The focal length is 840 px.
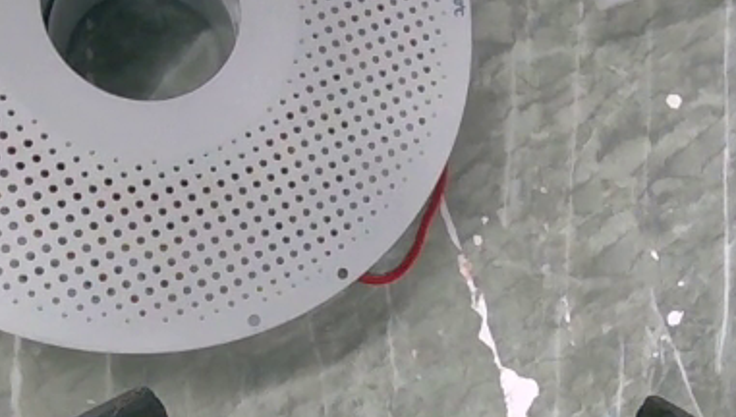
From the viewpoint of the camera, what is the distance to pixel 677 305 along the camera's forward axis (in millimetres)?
353

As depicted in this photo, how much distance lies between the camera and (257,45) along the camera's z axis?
25.8 centimetres

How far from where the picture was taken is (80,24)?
12.23 inches

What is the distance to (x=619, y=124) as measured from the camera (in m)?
0.36

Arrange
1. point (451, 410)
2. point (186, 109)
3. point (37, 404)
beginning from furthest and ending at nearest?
point (451, 410), point (37, 404), point (186, 109)

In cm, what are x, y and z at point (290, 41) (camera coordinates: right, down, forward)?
(-2.2, -4.9, 26.0)

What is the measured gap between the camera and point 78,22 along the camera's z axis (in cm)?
31.0

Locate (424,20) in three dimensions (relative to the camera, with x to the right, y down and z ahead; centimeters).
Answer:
(1.8, -5.8, 27.0)

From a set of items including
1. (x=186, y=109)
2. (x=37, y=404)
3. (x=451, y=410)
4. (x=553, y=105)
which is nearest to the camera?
(x=186, y=109)

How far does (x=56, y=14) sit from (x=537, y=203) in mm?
189

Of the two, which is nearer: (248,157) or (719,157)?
(248,157)

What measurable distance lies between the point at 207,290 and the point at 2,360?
9.6 centimetres

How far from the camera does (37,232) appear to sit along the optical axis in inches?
9.30

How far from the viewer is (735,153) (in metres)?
0.37

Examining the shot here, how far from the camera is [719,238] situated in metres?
0.36

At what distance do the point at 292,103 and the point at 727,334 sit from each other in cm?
22.5

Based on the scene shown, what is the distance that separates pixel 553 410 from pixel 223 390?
13.4cm

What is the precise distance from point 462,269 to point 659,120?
4.45 inches

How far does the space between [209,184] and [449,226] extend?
4.59 inches

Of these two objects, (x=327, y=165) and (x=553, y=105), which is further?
(x=553, y=105)

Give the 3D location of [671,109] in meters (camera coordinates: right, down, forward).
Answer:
(0.134, -0.043, 0.364)

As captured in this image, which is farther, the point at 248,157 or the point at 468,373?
the point at 468,373

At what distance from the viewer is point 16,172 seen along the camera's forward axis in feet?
0.78
